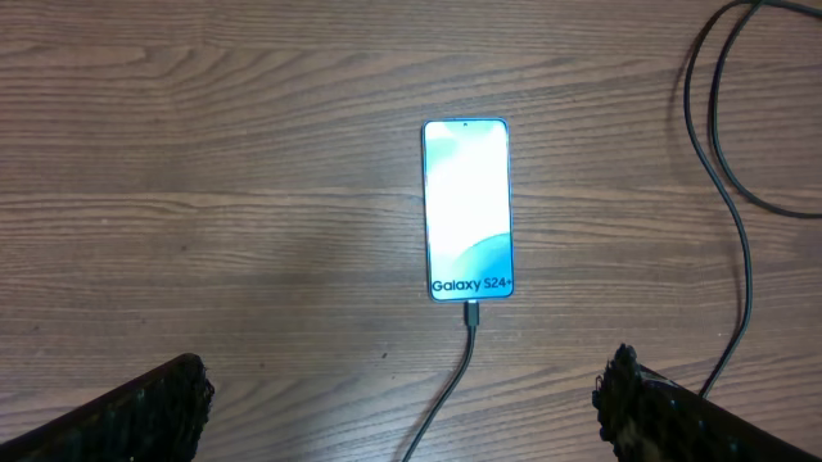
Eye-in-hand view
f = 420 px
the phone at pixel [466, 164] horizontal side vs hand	right
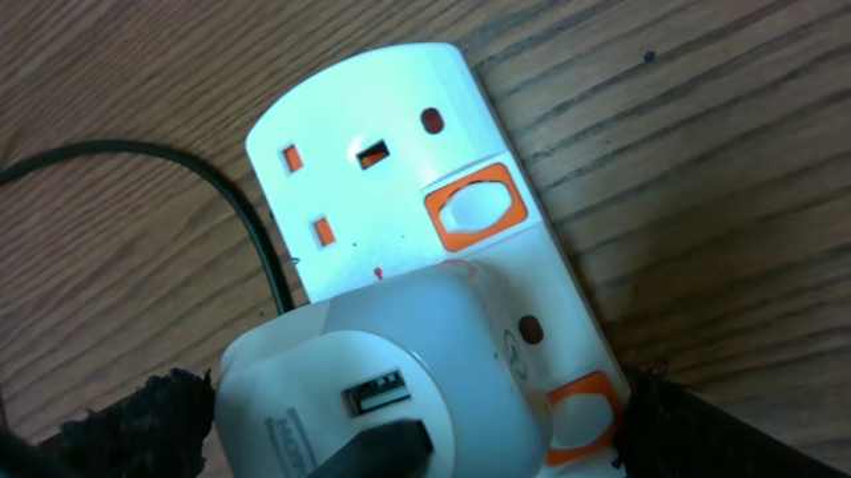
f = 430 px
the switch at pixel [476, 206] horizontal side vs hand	right
